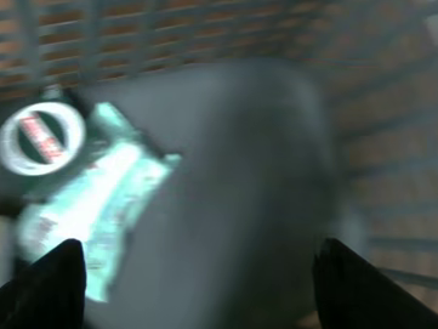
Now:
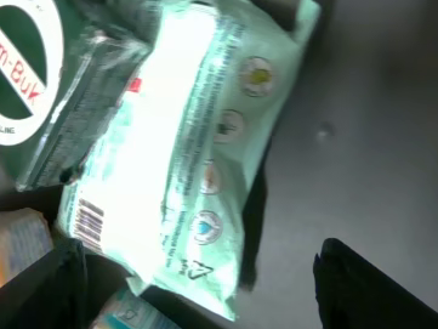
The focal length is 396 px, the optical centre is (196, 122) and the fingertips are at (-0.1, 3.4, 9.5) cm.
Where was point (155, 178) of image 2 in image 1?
[92, 211]
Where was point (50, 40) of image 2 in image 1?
[73, 133]
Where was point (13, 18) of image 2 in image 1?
[49, 118]
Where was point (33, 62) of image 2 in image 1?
[60, 140]
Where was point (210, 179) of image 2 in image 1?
[117, 217]
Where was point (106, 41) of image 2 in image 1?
[100, 143]
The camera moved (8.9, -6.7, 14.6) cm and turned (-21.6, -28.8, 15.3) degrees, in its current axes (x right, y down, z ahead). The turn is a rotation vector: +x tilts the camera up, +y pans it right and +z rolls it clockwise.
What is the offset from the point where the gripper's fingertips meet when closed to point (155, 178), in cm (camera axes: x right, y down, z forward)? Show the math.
Match in image 1: (92, 211)
Lens distortion: small
With the camera's turn undone = (92, 211) rotated by (21.6, 28.8, -15.3) degrees = (302, 55)
Disparity in x = 302 - 155 = 147 px
Pixels from centre = 302 - 196 = 106 px
Depth = (focal length * move right - pixels from centre * move ahead) / disparity = (396 * 8.9 - 106 * 14.6) / 147 = (3524.4 - 1547.6) / 147 = 1976.8 / 147 = 13.4 cm
Right of the camera = (x - centre x) * depth / focal length = (155 - 196) * 13.4 / 396 = -1.4 cm
Down from the camera = (y - centre y) * depth / focal length = (178 - 122) * 13.4 / 396 = 1.9 cm
Offset = (right, down, depth) - fingertips = (-1.4, 1.9, 13.4) - (-0.1, 3.4, 9.5) = (-1.3, -1.5, 3.9) cm
Is that point where the fingertips would close? no
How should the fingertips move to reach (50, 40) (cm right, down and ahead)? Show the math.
Match in image 1: (73, 133)
Lens distortion: small
With the camera's turn undone = (73, 133) rotated by (21.6, 28.8, -15.3) degrees = (262, -16)
Disparity in x = 262 - 50 = 212 px
Pixels from centre = 262 - 196 = 66 px
Depth = (focal length * move right - pixels from centre * move ahead) / disparity = (396 * 8.9 - 66 * 14.6) / 212 = (3524.4 - 963.6) / 212 = 2560.8 / 212 = 12.1 cm
Right of the camera = (x - centre x) * depth / focal length = (50 - 196) * 12.1 / 396 = -4.5 cm
Down from the camera = (y - centre y) * depth / focal length = (40 - 122) * 12.1 / 396 = -2.5 cm
Offset = (right, down, depth) - fingertips = (-4.5, -2.5, 12.1) - (-0.1, 3.4, 9.5) = (-4.4, -5.9, 2.6) cm
Is that point where the fingertips would close? no
